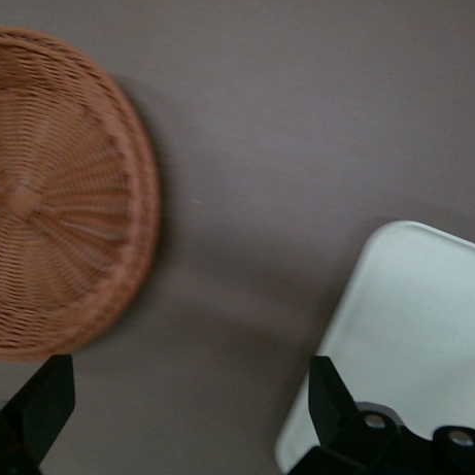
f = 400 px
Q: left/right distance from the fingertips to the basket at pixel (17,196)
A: Taken left-right from the claw, the basket at pixel (17,196) is located 19.2 cm to the left.
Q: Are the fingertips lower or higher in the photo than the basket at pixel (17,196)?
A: In the photo, the fingertips appear lower than the basket at pixel (17,196).
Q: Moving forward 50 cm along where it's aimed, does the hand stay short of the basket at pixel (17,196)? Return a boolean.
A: False
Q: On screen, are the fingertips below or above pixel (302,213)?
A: The fingertips appear below pixel (302,213) in the photo.
